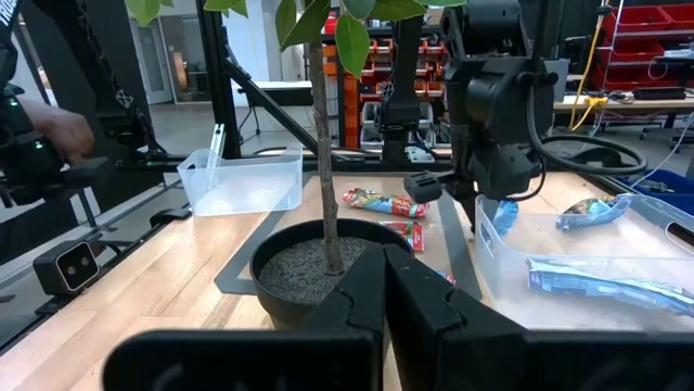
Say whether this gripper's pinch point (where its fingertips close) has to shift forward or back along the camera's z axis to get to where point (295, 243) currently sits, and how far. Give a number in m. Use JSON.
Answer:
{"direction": "forward", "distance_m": 0.189}

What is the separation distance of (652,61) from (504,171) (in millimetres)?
4447

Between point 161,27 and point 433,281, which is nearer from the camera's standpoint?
point 433,281

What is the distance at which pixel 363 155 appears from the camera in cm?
80.3

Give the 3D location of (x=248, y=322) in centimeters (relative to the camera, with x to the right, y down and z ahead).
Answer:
(-9.4, 11.8, 33.1)

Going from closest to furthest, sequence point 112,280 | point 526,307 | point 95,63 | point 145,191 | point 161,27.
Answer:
point 526,307 < point 112,280 < point 95,63 < point 145,191 < point 161,27

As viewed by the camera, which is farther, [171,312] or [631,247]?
[631,247]

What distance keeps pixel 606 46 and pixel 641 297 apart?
14.220ft

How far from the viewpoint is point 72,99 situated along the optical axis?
2.198m

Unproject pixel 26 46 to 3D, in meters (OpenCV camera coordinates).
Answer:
(-1.792, -0.834, 1.946)

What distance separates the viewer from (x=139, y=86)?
265.1cm

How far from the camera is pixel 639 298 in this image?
0.970 feet

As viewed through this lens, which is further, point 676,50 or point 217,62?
point 676,50

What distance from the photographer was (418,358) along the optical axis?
71 mm

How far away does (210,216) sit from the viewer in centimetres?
56.4

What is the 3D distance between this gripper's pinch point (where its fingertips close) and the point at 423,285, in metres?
0.033

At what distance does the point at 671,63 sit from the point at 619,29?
24.05 inches

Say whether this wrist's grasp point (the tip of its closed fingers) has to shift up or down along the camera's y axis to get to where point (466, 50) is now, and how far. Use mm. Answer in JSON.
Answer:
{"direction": "up", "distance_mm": 170}

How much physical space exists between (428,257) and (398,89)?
1.223 ft

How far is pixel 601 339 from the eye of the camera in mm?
35

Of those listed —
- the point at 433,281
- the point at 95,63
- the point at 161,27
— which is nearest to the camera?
the point at 433,281

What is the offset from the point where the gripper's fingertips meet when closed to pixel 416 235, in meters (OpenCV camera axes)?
(0.080, 0.033, 0.357)

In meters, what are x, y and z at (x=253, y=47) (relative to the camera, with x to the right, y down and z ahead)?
(-1.078, -1.687, 3.979)

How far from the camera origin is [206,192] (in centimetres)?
55.5

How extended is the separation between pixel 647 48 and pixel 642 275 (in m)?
4.564

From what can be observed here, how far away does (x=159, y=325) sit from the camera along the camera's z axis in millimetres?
330

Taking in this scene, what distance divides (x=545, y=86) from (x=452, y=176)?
154mm
